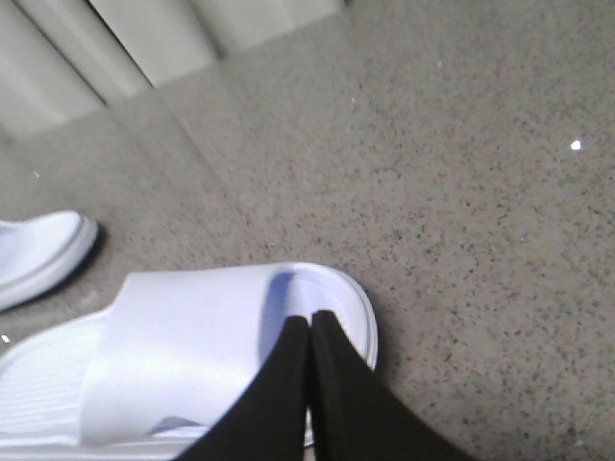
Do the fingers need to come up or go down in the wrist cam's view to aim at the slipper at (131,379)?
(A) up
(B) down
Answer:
B
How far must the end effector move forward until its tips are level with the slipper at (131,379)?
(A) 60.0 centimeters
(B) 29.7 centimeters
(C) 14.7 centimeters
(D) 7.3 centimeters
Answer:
D
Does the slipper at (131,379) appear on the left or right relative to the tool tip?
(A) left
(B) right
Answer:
A
